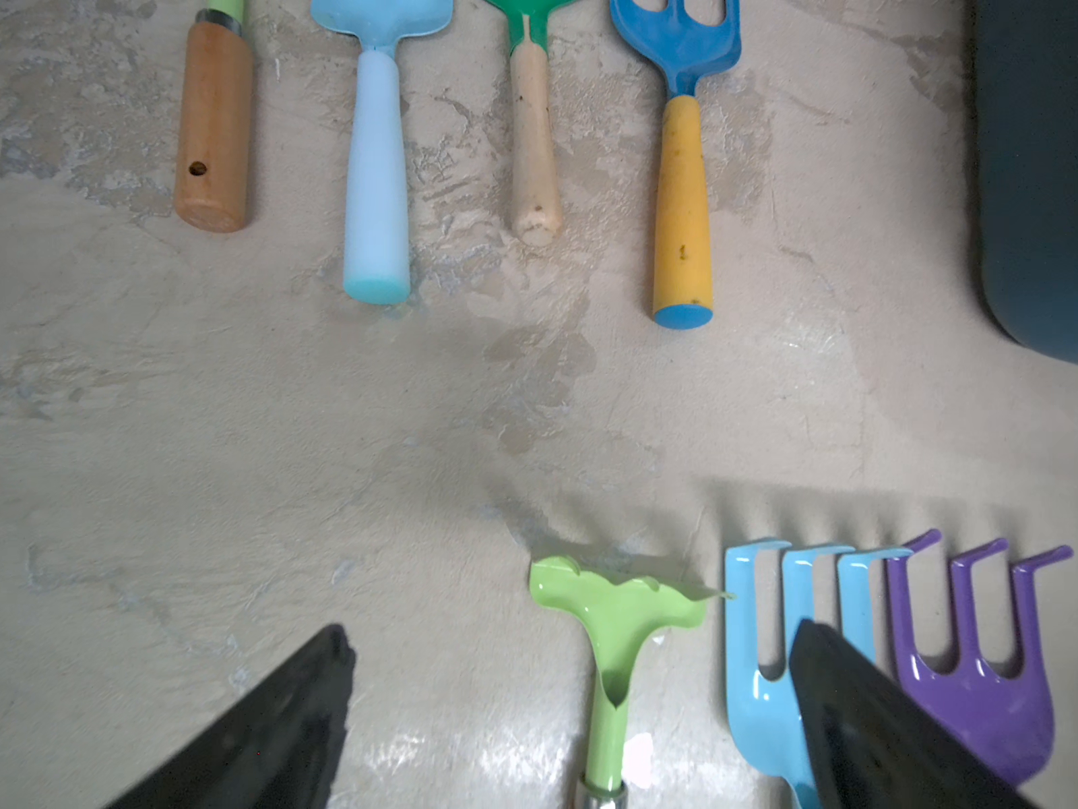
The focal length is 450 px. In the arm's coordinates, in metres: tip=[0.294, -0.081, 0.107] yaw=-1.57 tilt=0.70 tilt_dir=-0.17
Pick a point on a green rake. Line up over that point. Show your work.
Green rake: at (618, 609)
Spot straight below the gripper: (553, 579)
Error right in the picture ≈ 0.026 m
Error up in the picture ≈ -0.011 m
Picture right, in the arm's axes = (cos(yaw), sin(yaw)) = (cos(-1.57), sin(-1.57)) = (0.001, -1.000)
Picture up, in the arm's axes = (-sin(yaw), cos(yaw)) = (1.000, 0.001)
Move = error right × picture right + error up × picture up = 0.026 × (0.001, -1.000) + (-0.011) × (1.000, 0.001) = (-0.011, -0.026) m
Goal = tip + move = (0.294, -0.081) + (-0.011, -0.026) = (0.283, -0.107) m
Distance to move = √((-0.011)² + (-0.026)²) = 0.028 m
Lined up before moving (within 0.02 m)? 0.028 ≥ 0.02, so no
